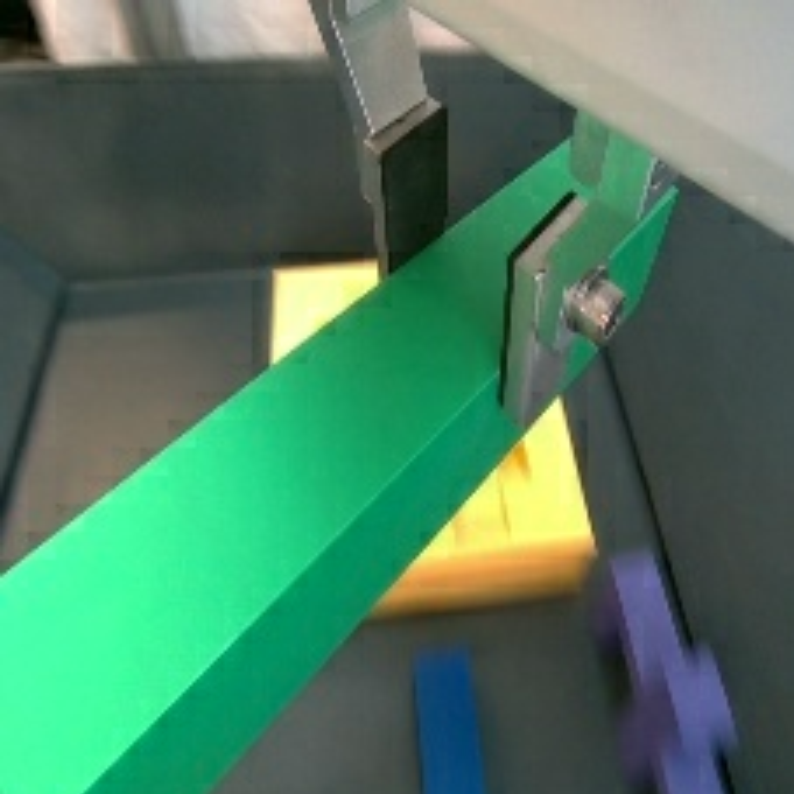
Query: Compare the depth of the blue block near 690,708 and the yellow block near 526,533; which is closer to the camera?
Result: The blue block.
